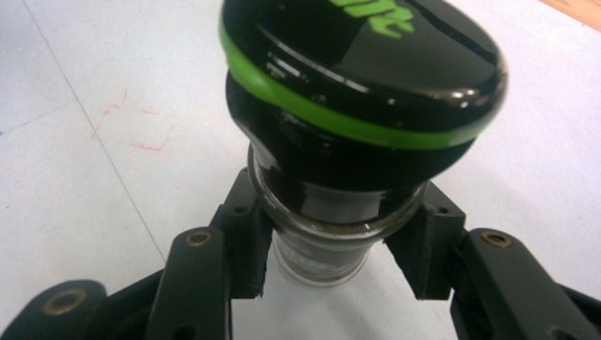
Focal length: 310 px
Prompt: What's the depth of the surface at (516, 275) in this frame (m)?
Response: around 0.057 m

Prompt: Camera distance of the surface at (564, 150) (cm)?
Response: around 15.9 cm

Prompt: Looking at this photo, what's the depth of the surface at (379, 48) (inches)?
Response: around 1.8 in

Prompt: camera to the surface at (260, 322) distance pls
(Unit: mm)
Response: around 123 mm

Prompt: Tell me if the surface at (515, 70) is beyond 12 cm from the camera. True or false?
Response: true

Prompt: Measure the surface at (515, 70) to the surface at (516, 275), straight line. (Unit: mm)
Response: around 179 mm

